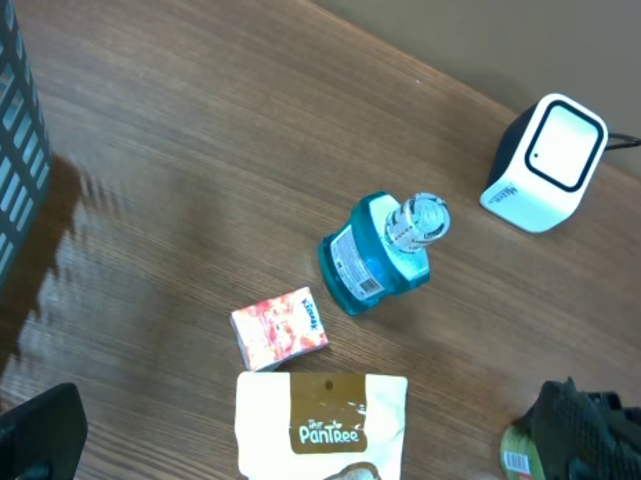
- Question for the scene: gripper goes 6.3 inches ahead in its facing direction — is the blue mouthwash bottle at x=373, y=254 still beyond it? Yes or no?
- Yes.
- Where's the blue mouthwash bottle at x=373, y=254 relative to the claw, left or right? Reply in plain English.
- With respect to the fingers, the blue mouthwash bottle at x=373, y=254 is located on the right.
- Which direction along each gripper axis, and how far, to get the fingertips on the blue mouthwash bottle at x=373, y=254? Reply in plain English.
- The hand-frame displacement from the fingertips to the blue mouthwash bottle at x=373, y=254 is 1.7 inches right, 2.8 inches down and 8.5 inches forward.
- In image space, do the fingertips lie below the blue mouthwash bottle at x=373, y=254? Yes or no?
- Yes.
